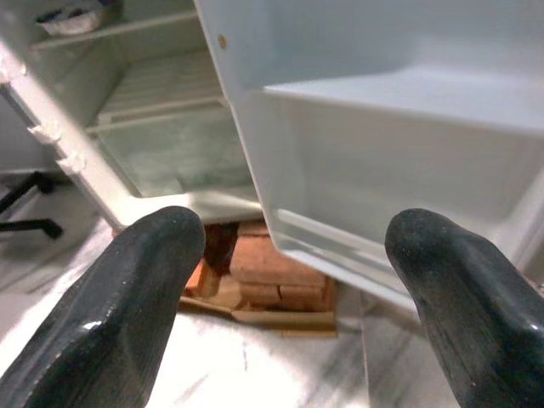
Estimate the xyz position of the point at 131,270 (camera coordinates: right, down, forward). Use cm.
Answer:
(-2.7, 1.3, 6.6)

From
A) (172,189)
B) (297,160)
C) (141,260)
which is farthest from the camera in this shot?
(172,189)

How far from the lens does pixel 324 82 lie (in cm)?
38.0

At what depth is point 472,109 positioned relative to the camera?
12.05 inches

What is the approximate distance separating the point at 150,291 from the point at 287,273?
69.5 centimetres

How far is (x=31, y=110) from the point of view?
619 mm

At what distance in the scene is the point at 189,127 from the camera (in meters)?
0.747

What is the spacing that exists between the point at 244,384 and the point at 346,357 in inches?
9.37

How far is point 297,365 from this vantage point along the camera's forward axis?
2.594ft

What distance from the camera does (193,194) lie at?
34.41 inches

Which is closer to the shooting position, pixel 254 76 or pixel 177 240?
pixel 177 240

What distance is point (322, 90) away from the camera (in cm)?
37.5

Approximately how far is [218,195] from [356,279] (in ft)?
1.373

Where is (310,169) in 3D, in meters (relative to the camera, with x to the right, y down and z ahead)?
(0.057, -0.053, 0.541)

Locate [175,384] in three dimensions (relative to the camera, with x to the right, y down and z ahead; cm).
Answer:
(-23.0, 42.4, 81.3)

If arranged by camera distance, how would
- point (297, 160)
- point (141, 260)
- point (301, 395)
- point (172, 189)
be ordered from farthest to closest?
point (172, 189), point (301, 395), point (297, 160), point (141, 260)

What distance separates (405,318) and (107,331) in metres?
0.861

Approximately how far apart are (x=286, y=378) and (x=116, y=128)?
0.664 metres

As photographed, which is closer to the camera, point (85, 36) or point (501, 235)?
point (501, 235)

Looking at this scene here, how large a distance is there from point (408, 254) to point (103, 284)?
72mm

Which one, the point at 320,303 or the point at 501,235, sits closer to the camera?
the point at 501,235

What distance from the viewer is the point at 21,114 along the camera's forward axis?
0.620m

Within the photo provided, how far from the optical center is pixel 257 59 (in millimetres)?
403
